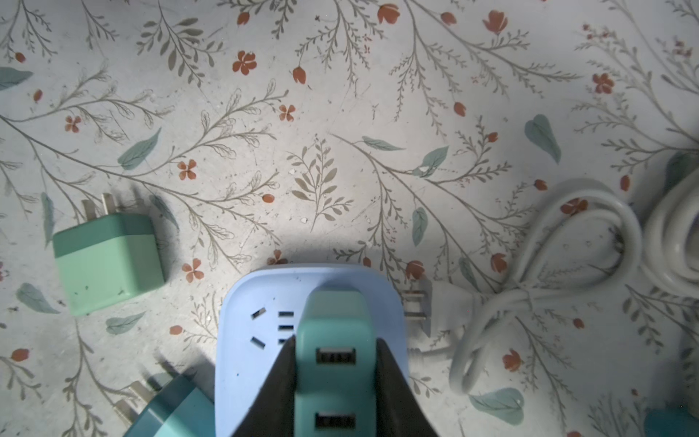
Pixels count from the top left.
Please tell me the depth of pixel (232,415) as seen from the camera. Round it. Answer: 12 cm
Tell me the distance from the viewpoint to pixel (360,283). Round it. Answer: 13 cm
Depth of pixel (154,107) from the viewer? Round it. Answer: 17 cm
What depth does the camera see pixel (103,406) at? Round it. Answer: 15 cm
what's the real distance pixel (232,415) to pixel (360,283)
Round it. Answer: 9 cm
